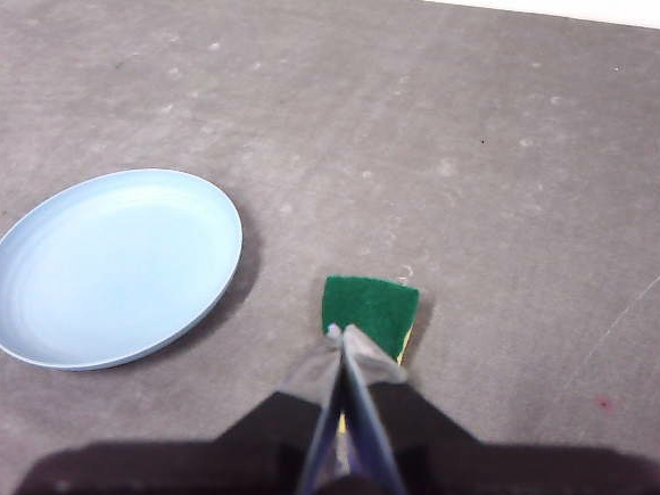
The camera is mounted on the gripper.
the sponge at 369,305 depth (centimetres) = 34
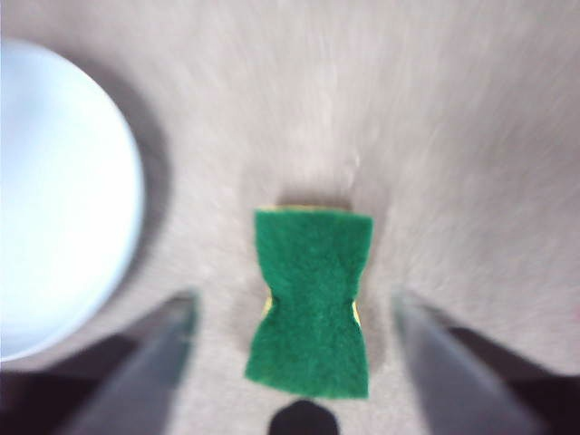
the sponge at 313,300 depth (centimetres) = 22
